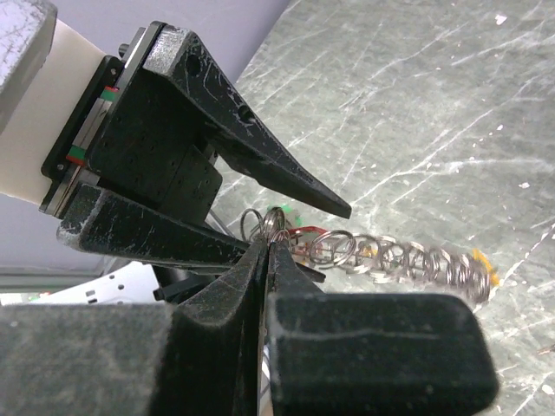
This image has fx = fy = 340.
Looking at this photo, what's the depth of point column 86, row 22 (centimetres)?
Roughly 45 centimetres.
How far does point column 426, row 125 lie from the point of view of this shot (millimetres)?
Roughly 418 millimetres.
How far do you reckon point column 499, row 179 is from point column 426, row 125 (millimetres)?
Roughly 106 millimetres.
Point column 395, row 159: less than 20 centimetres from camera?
Nope.
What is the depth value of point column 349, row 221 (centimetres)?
Roughly 44 centimetres.
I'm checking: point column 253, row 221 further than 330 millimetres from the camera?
Yep.
